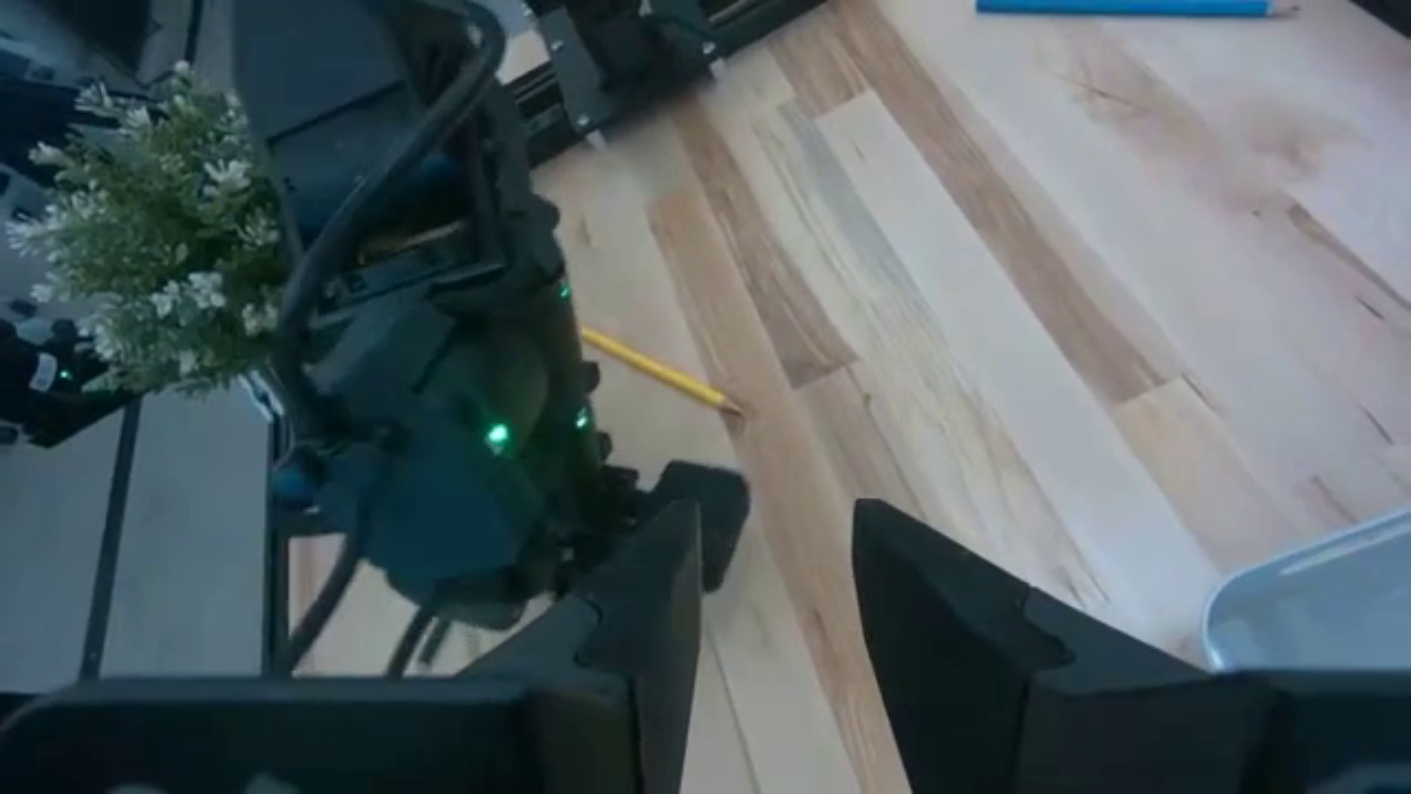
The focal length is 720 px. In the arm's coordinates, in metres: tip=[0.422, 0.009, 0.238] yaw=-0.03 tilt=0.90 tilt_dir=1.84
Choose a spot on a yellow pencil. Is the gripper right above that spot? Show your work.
Yellow pencil: at (605, 342)
Spot straight below the gripper: (926, 690)
Error right in the image: about -0.174 m
Error up in the image: about 0.215 m
Image right, in the arm's axes = (cos(yaw), sin(yaw)) = (cos(-0.03), sin(-0.03)) = (1.000, -0.030)
Image up, in the arm's axes = (-sin(yaw), cos(yaw)) = (0.030, 1.000)
Move = error right * image right + error up * image up = -0.174 * (1.000, -0.030) + 0.215 * (0.030, 1.000) = (-0.168, 0.220) m
Goal = tip + move = (0.422, 0.009) + (-0.168, 0.220) = (0.254, 0.229) m
Length of the move = sqrt((-0.168)^2 + 0.220^2) = 0.277 m
Lined up (within 0.02 m)? 0.277 >= 0.02, so no
